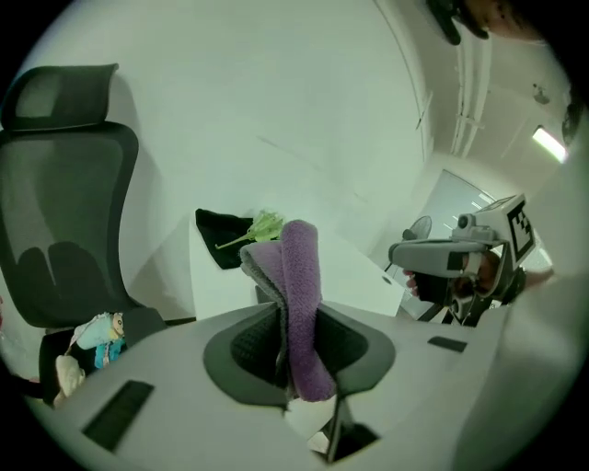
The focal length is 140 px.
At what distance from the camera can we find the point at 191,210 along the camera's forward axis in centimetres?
39.2

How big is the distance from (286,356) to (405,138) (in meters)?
1.583

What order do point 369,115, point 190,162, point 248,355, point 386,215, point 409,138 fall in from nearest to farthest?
point 248,355
point 190,162
point 369,115
point 409,138
point 386,215

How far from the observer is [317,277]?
0.098 metres

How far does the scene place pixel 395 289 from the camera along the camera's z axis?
59.5cm

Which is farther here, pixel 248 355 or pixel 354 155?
pixel 354 155

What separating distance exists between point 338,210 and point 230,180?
0.674 meters

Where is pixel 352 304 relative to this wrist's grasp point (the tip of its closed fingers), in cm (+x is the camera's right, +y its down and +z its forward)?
(16.3, 15.3, 26.4)

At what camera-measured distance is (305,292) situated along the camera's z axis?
9.4cm

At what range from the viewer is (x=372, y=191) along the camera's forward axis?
101.9 cm

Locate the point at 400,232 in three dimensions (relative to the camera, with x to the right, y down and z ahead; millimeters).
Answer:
(1823, -69, 2080)

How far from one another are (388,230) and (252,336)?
251.1 cm

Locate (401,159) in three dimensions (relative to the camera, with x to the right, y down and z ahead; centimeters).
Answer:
(101.3, -73.6, 104.0)

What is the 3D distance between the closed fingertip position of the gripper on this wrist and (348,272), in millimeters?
487

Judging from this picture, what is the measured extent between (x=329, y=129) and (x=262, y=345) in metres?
0.695

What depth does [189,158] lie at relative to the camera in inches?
12.05

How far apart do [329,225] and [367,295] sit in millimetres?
556

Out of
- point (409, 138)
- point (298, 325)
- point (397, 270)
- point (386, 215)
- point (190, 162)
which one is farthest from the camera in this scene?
point (397, 270)

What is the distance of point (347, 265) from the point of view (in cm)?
60.0

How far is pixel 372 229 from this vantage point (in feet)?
4.921

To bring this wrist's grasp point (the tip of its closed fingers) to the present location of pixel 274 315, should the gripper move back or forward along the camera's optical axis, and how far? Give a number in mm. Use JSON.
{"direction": "back", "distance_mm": 21}

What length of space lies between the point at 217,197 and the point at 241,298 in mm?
345

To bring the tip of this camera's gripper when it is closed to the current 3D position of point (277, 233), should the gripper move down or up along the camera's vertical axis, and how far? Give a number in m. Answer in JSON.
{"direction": "up", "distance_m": 0.063}

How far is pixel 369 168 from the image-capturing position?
0.824 meters

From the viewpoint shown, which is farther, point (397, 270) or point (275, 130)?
point (397, 270)

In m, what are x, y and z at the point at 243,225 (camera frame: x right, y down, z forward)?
(-0.181, -0.036, 0.461)
